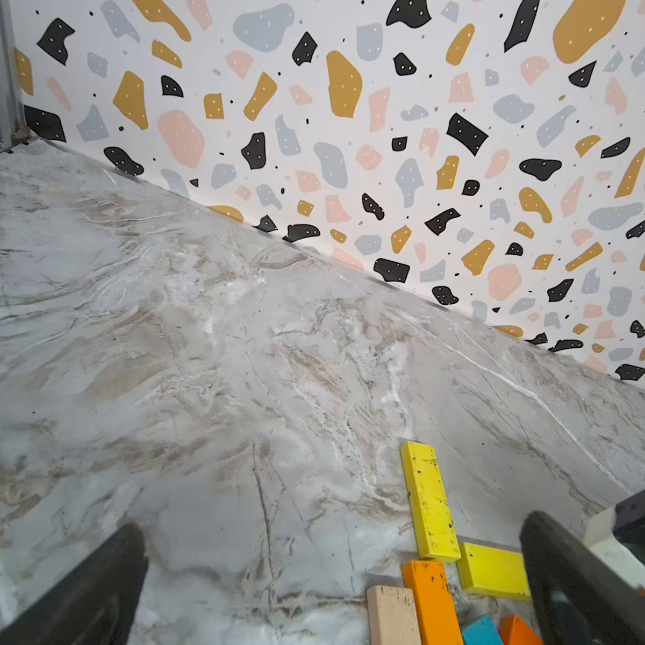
The slanted yellow plank at x=431, y=514: still ahead of the fingertips after they advance 270 millimeters in the direction they face? Yes or no?
no
For alignment with the slanted yellow plank at x=431, y=514, is a rightward move of the end effector required? Yes or no?
yes
